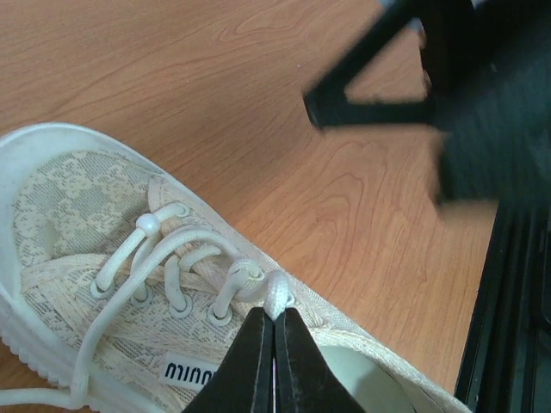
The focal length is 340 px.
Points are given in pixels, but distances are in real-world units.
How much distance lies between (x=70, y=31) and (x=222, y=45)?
0.12 m

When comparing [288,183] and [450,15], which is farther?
[288,183]

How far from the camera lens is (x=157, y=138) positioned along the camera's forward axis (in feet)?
0.76

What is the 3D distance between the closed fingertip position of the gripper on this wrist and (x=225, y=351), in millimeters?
34

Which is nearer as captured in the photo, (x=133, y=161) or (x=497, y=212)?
(x=133, y=161)

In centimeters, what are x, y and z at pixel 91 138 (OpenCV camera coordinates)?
(-8.5, -3.3, 15.7)

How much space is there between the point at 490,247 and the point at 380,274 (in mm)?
142

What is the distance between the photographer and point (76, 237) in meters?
0.15

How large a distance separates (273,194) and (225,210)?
0.133 feet

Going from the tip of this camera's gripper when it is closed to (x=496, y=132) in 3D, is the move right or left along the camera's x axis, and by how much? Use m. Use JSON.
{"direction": "right", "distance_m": 0.036}

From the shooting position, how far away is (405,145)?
0.34m

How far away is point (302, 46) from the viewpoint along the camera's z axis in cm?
36.4

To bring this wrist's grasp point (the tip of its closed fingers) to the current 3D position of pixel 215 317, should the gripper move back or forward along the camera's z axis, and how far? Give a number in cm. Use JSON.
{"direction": "forward", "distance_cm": 2.9}

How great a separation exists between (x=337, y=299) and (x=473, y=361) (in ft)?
0.39

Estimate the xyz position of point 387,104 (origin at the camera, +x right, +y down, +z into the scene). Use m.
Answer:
(0.045, -0.041, 0.132)

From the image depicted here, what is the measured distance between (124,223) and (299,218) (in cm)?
12.3

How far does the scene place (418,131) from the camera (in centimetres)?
36.7

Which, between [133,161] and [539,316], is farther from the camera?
[539,316]

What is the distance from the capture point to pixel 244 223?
22.5 centimetres

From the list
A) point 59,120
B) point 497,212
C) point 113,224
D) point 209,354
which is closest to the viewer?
point 209,354

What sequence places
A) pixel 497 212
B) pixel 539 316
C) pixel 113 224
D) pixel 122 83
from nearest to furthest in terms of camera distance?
1. pixel 113 224
2. pixel 122 83
3. pixel 539 316
4. pixel 497 212

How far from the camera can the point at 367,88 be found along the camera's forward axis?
37.0 cm

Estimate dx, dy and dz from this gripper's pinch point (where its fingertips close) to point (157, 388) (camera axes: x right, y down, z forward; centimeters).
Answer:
(-4.1, 3.0, 2.4)

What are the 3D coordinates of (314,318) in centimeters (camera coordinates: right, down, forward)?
(1.6, 4.2, 12.7)

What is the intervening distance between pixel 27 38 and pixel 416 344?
0.34 m

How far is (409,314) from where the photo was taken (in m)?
0.24

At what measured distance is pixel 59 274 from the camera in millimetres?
126
